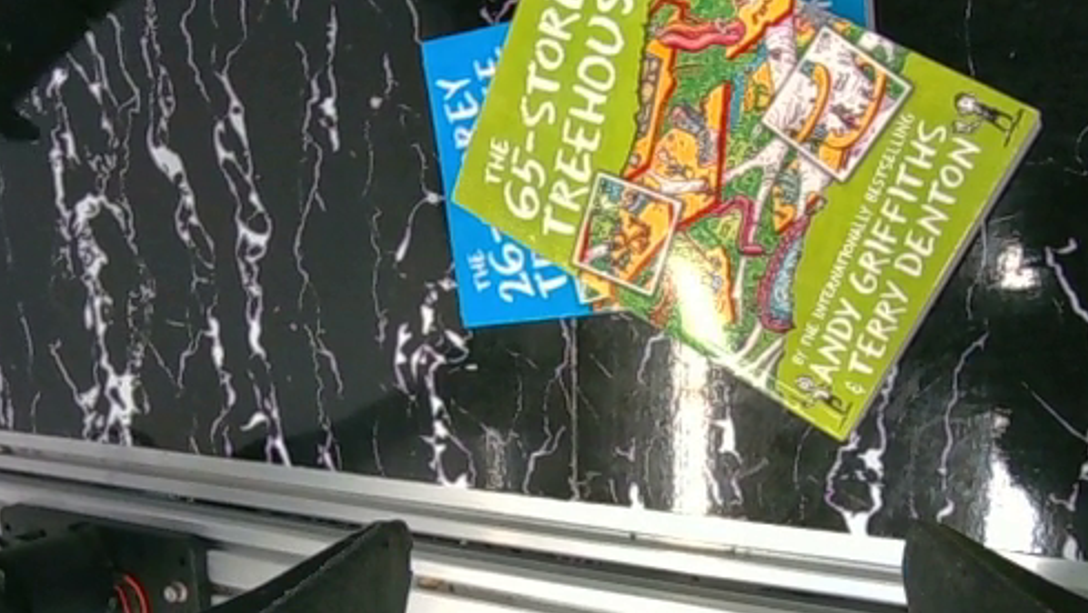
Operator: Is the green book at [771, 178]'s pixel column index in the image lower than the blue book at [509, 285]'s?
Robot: no
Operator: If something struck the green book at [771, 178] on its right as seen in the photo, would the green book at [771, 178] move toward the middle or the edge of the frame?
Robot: the middle
